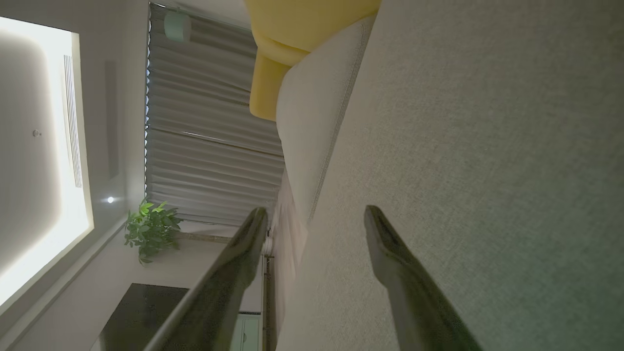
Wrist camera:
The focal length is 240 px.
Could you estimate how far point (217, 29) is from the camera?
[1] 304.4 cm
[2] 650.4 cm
[1]
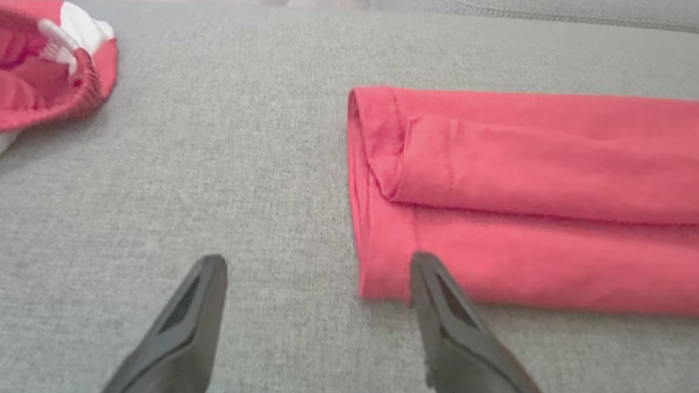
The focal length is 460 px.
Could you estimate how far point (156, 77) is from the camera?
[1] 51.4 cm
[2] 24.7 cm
[2]
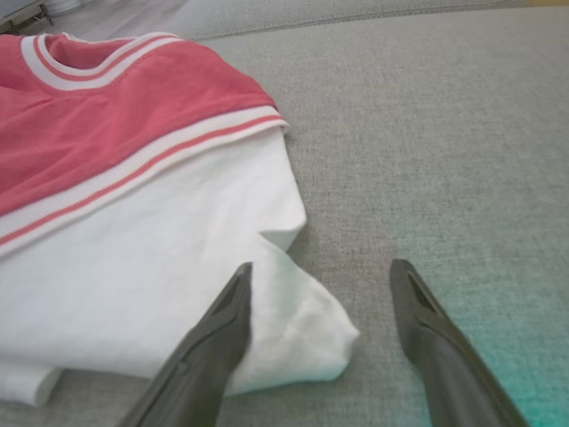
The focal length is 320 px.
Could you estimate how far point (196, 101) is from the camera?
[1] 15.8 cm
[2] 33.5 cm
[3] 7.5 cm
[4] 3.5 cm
[1]
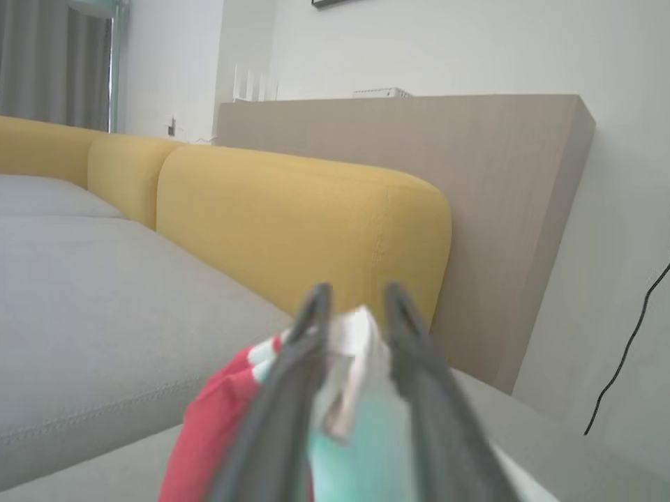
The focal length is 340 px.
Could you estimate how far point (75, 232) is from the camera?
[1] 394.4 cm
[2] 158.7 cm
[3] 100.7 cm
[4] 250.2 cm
[3]
